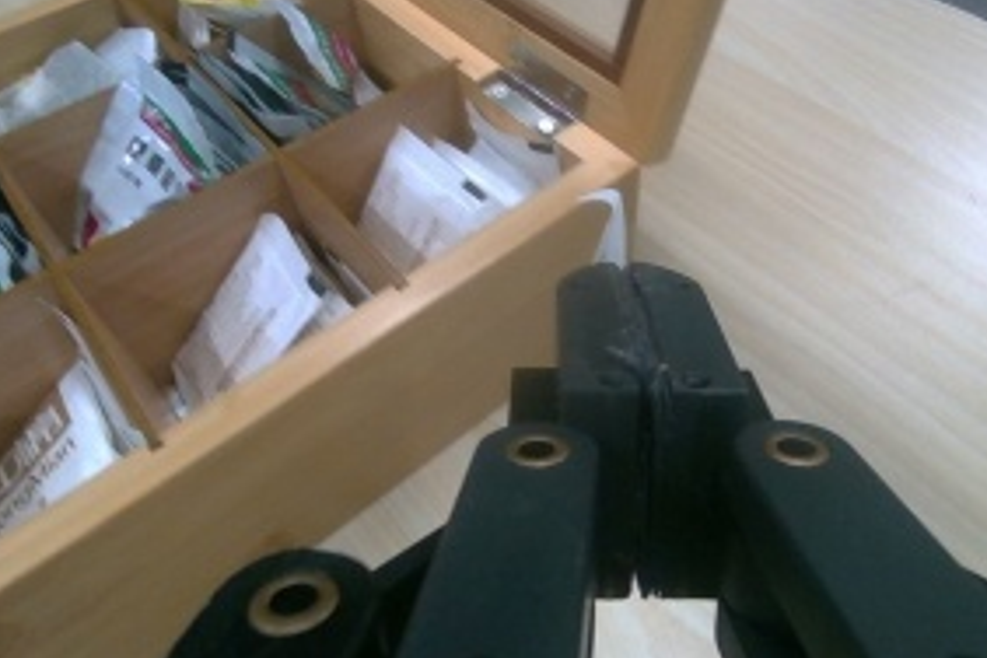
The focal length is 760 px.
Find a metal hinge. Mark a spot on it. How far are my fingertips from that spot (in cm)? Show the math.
Where the fingertips would meet: at (611, 317), depth ≈ 11.2 cm
Metal hinge: at (523, 89), depth ≈ 25.6 cm
Ahead = object depth - fingertip depth = 25.6 - 11.2 = 14.4 cm
Right of the fingertips ≈ -1.8 cm
Down from the fingertips ≈ -6.8 cm
Distance = sqrt(ahead^2 + right^2 + down^2) = sqrt(14.4^2 + (-1.8)^2 + (-6.8)^2) = 16.0 cm
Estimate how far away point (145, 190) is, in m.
0.26
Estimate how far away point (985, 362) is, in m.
0.27
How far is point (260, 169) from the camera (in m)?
0.23
